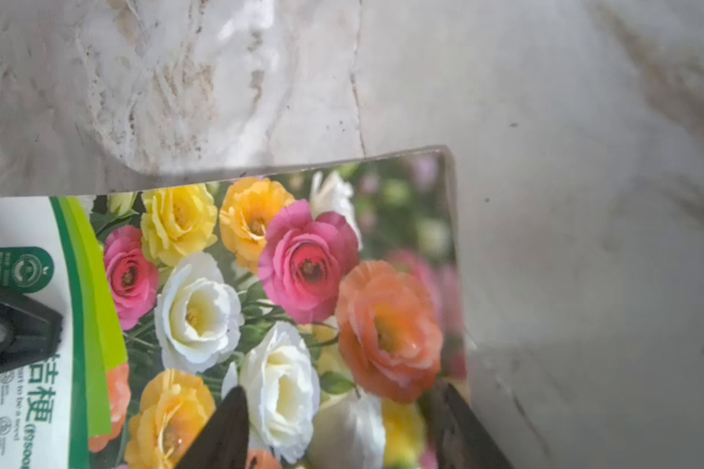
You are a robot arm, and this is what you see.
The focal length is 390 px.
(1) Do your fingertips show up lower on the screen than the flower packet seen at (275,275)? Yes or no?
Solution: yes
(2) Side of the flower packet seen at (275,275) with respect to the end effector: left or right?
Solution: left
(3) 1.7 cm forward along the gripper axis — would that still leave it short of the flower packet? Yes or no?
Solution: yes
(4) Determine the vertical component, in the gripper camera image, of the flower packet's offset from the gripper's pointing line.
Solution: up 1.3 cm
